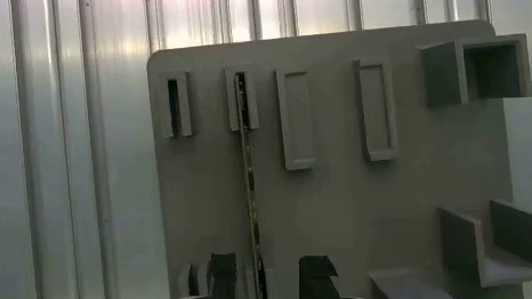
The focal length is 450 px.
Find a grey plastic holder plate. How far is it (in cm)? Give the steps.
Pixel: (359, 163)
Edges: (163, 212), (509, 178)
Size in the image = sqrt((509 - 163)^2 + (212 - 178)^2) = 348 px
Physical size ≈ 20.5 cm
Depth = focal length * physical size / size in the image = 450 * 20.5 / 348 = 26.5 cm
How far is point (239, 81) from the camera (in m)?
0.246
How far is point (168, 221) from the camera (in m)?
0.261
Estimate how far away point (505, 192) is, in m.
0.265
